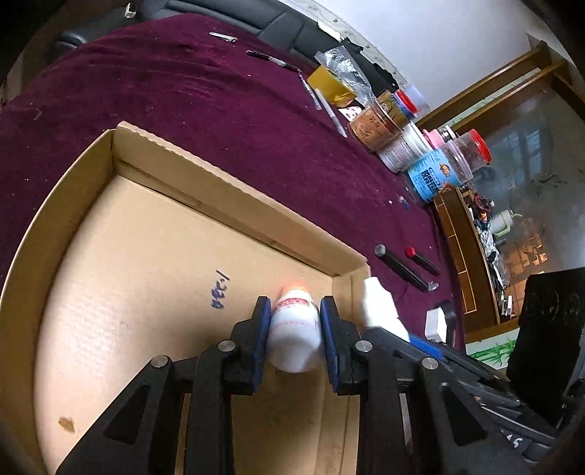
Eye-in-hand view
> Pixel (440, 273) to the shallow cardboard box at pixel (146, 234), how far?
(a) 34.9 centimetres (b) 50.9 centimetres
(b)
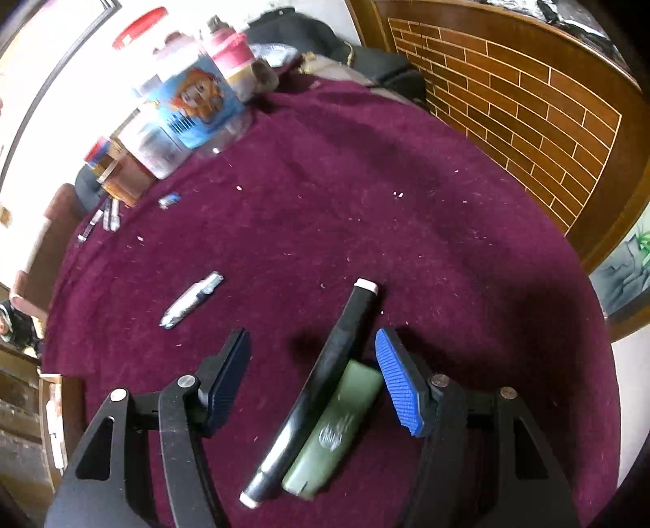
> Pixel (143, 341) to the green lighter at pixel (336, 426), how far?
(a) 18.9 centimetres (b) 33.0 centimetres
(a)
